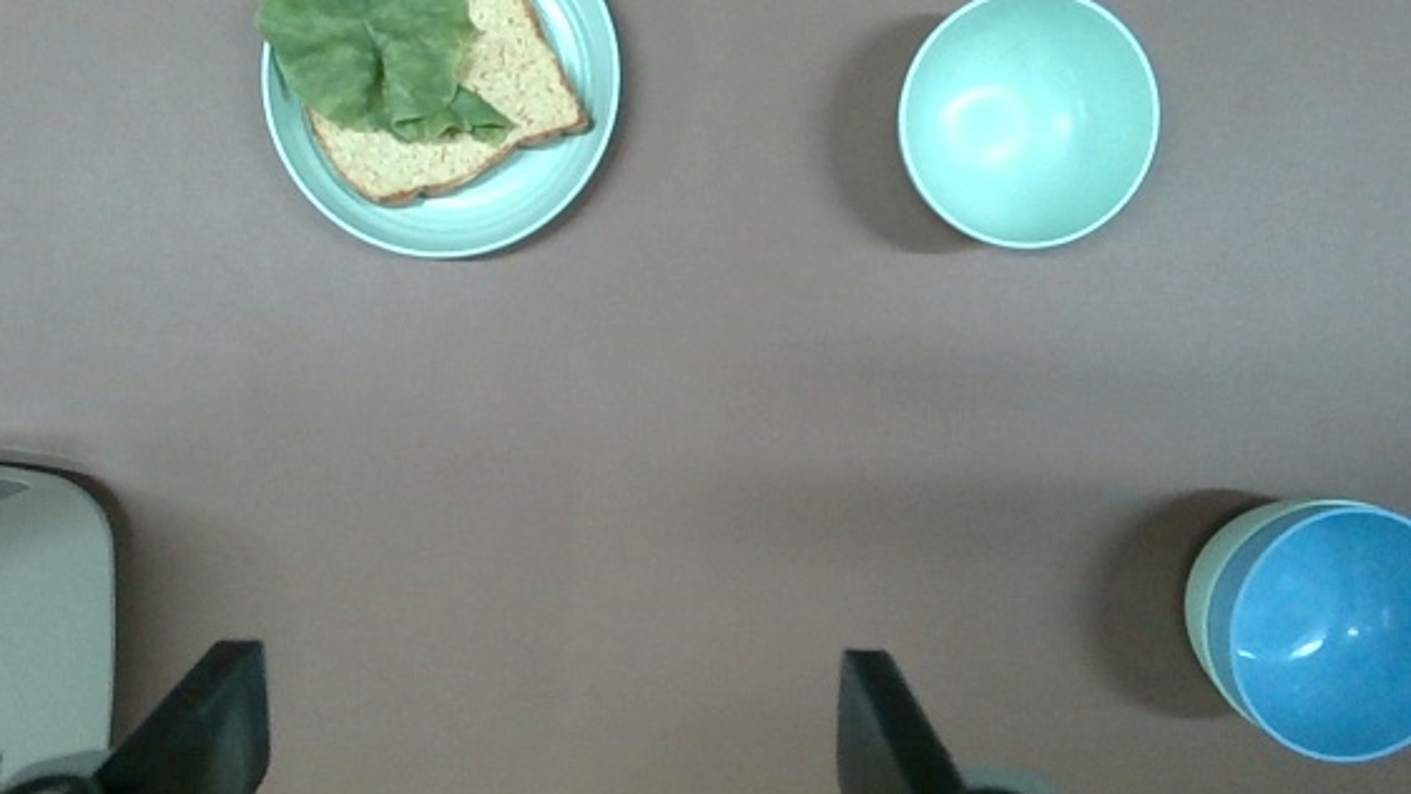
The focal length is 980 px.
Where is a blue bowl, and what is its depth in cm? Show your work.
Position in the image: (1326, 631)
Edges: (1298, 503), (1298, 752)
Span in pixels = 752 - 503 = 249 px
Physical span ≈ 13.5 cm
Depth = focal length * physical span / span in pixels = 980 * 13.5 / 249 = 53.1 cm
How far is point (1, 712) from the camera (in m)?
0.47
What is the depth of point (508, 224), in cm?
55.2
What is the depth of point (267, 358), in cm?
57.5
